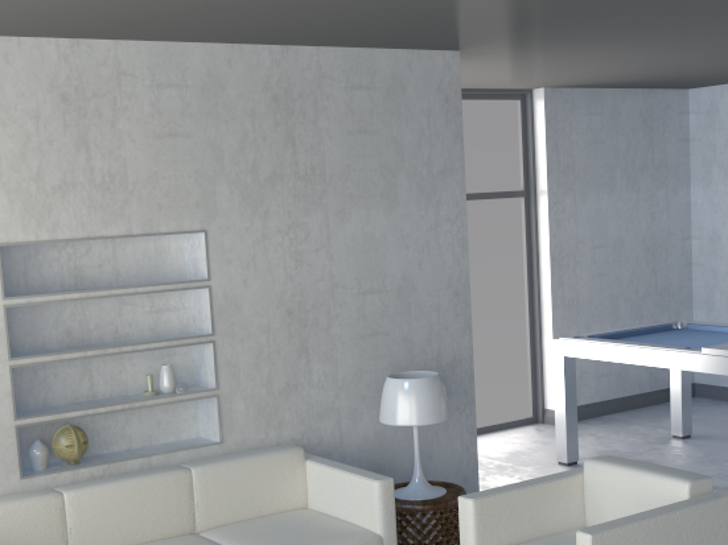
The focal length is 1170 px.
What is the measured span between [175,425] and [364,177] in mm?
1512

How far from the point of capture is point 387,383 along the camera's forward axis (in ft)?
18.1

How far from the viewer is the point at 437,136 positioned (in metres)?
6.04

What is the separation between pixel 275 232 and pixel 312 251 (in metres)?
0.22

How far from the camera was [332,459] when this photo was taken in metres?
5.74

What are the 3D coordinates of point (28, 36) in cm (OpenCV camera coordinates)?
(-136, -95, 488)

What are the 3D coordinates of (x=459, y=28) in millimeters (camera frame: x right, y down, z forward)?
(423, -1079, 5269)

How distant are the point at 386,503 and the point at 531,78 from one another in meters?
3.82

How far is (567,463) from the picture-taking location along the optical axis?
742 centimetres

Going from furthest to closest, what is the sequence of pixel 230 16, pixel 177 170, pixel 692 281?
1. pixel 692 281
2. pixel 177 170
3. pixel 230 16

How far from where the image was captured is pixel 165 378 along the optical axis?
534 cm

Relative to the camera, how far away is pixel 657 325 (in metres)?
7.79

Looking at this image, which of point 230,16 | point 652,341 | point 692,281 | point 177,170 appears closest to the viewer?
point 230,16

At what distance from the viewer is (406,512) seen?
542 centimetres

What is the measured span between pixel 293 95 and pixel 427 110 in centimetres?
77

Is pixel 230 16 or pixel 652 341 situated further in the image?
pixel 652 341

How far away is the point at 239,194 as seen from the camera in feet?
17.8

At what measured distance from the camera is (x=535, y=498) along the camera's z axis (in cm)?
467

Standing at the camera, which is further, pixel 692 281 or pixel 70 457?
pixel 692 281

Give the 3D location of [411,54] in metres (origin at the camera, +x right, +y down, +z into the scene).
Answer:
(0.24, -1.08, 5.94)

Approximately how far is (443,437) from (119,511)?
6.21 feet

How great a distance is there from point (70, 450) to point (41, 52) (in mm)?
1681
